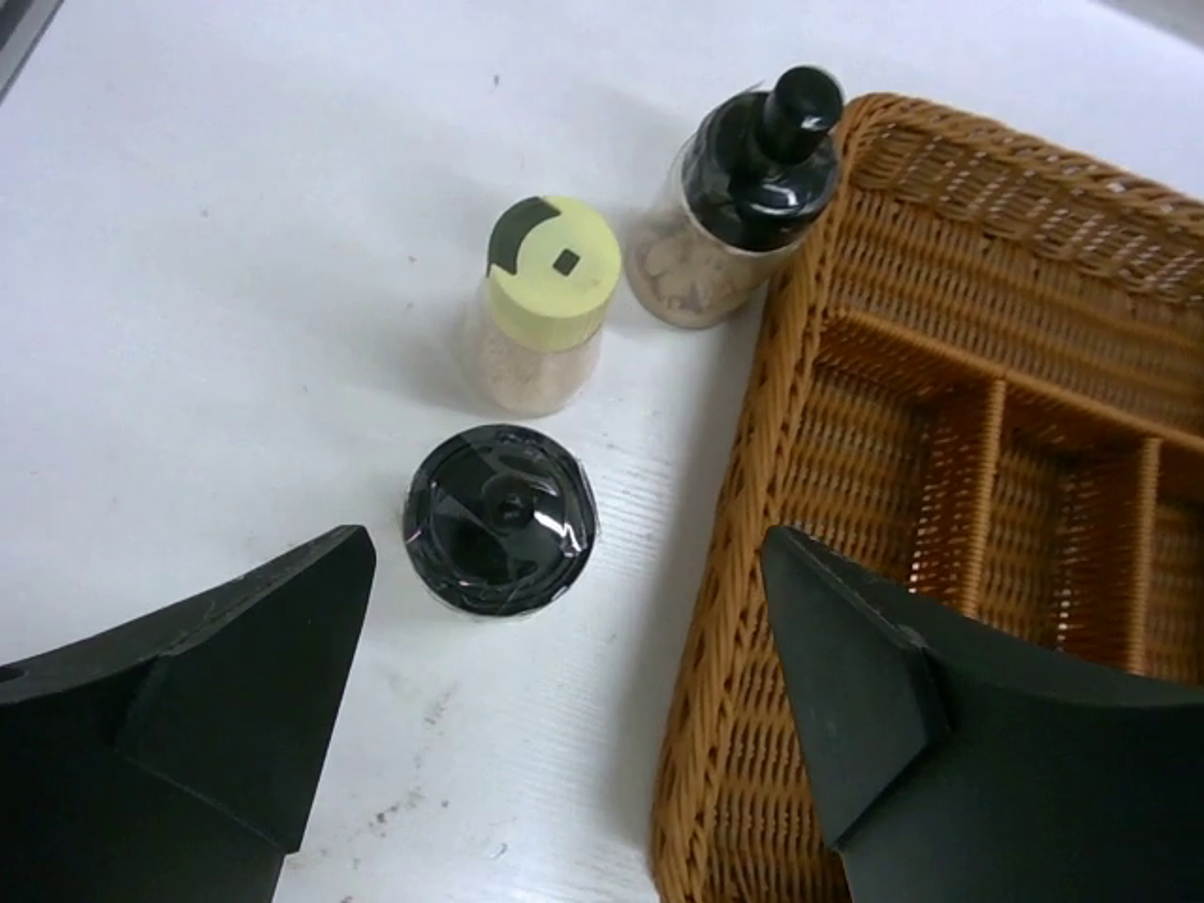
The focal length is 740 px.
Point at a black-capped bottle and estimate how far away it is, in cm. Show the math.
Location: (755, 177)
Edge pixels: (681, 151), (802, 237)
Size in the image = sqrt((802 - 681)^2 + (237 - 151)^2) = 148 px
Physical size ≈ 5.9 cm
Depth = focal length * physical size / size in the image = 740 * 5.9 / 148 = 29.5 cm
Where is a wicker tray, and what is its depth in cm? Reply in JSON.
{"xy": [975, 396], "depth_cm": 34.1}
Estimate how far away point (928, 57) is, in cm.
44.0
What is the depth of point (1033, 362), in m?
0.399
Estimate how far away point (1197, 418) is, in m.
0.410
